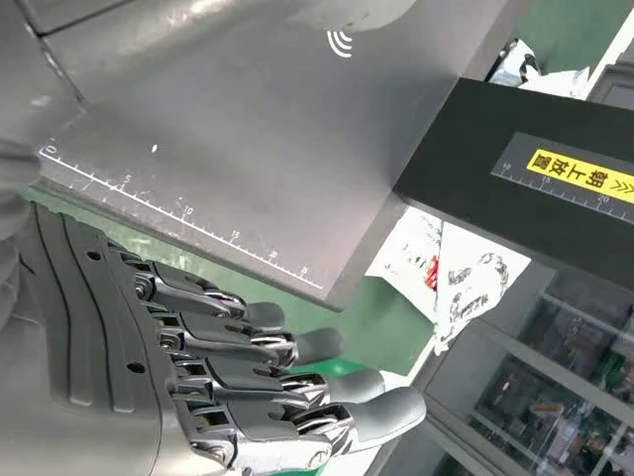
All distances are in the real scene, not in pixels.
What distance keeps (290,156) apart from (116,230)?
15.6 centimetres

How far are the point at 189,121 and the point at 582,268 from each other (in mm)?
345

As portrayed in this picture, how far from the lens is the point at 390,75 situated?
0.42 metres

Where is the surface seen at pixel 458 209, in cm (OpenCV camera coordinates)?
(14.9, -3.0, 44.8)

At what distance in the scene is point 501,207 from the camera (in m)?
0.42

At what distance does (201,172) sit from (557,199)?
319 mm

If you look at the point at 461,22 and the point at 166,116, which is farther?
the point at 461,22

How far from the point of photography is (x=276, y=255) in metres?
0.42

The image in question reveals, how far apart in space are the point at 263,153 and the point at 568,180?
281mm

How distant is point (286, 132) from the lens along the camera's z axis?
0.37m

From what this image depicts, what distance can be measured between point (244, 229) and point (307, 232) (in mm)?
78

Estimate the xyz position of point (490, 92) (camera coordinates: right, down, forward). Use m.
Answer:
(0.192, -0.160, 0.468)

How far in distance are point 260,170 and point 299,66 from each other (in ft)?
0.29

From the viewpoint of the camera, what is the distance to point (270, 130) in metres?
0.36

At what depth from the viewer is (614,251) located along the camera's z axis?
0.35 m

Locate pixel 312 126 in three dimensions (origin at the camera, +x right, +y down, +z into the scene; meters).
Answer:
(-0.004, -0.100, 0.383)

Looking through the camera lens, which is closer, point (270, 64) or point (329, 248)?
point (270, 64)

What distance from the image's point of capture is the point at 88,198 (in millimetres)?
284

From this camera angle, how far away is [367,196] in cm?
47.3

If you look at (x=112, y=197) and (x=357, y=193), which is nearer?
(x=112, y=197)

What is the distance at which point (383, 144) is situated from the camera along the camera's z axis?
18.05 inches
